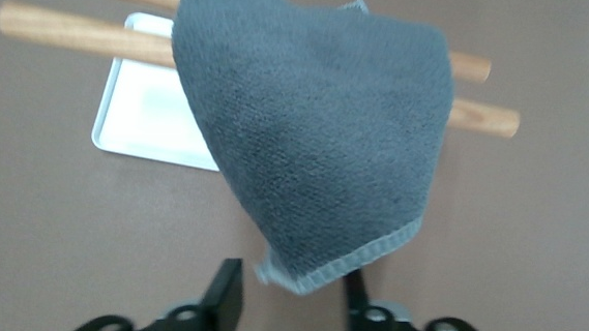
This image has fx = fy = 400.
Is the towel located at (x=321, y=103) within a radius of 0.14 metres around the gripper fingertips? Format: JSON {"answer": true}
